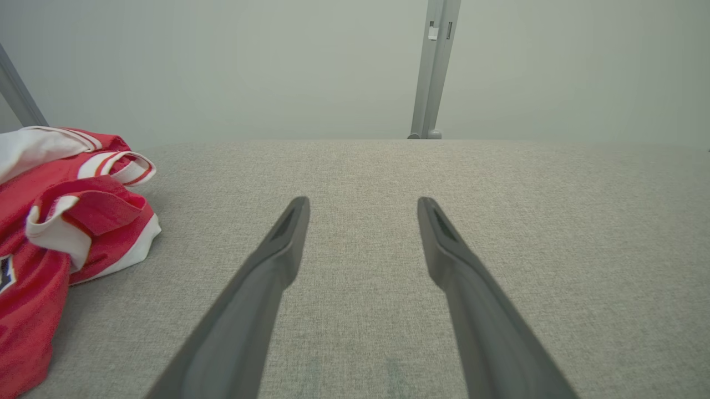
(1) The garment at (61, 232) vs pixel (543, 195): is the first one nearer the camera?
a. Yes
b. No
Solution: a.
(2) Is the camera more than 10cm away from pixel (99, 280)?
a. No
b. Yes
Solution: b.
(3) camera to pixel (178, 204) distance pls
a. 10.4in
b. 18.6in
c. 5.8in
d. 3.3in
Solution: a.
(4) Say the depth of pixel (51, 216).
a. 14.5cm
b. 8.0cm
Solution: a.
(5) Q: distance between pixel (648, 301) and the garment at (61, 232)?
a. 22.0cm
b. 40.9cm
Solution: b.
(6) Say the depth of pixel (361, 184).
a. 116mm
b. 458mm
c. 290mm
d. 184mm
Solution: c.
